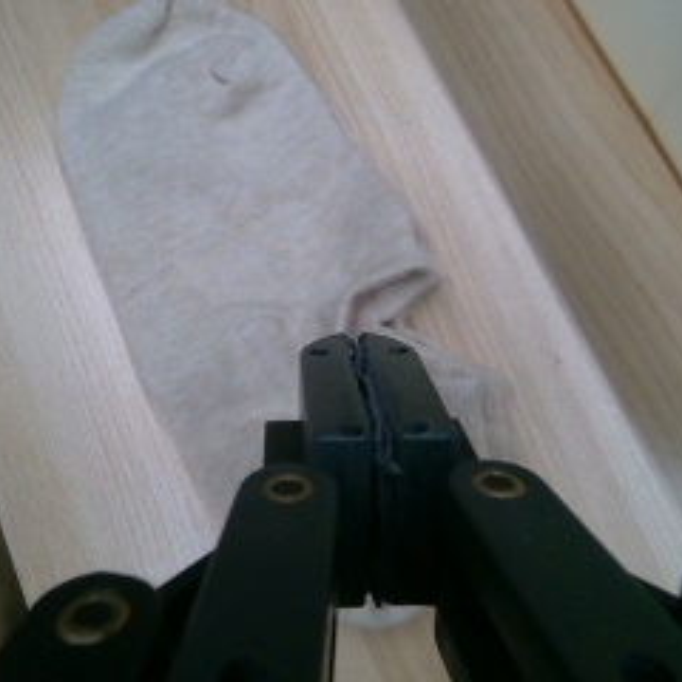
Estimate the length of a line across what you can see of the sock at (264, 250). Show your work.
Real size ≈ 8.9 cm
Edge pixels: (116, 318), (396, 191)
Size in the image = sqrt((396 - 116)^2 + (318 - 191)^2) = 307 px
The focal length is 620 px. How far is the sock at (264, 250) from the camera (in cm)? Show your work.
Depth = focal length * real size / size in the image = 620 * 8.9 / 307 = 18.0 cm
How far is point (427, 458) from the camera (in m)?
0.06
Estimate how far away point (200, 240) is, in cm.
18.1
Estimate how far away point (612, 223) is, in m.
0.17
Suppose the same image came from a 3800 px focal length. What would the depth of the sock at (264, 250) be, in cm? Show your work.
Depth = focal length * real size / size in the image = 3800 * 8.9 / 307 = 110.2 cm
